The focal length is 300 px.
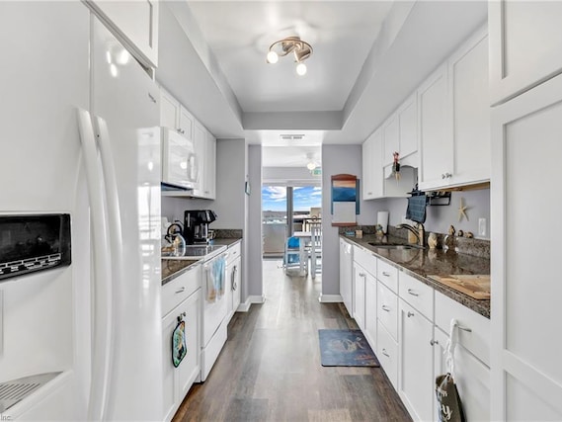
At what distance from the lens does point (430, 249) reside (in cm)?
246

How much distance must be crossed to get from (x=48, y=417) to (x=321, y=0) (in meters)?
2.06

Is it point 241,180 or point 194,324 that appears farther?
point 241,180

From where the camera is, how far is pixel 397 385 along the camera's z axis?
74.3 inches

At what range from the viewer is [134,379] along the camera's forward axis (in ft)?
2.85

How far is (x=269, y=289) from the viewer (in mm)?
4905

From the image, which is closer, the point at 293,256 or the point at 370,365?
the point at 370,365

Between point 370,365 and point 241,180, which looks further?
point 241,180

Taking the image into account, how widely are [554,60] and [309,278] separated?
524 cm

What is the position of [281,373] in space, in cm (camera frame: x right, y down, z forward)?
(1, 124, 230)

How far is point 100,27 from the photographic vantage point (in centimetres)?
79

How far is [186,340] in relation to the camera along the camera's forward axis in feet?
6.27

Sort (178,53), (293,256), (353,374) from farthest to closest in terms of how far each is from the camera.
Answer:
(293,256), (353,374), (178,53)

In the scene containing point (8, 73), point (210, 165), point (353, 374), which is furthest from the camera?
point (210, 165)

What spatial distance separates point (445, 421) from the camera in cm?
114

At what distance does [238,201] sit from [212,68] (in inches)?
74.2

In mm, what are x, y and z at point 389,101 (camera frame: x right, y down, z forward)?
(937, -943, 2555)

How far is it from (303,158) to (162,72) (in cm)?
438

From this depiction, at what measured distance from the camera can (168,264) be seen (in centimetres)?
192

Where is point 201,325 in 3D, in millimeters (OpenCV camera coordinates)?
(-563, 820, 2178)

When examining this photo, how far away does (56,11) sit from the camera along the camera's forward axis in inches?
25.2

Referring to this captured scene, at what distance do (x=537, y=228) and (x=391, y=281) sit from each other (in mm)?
1380

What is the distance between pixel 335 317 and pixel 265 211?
474cm
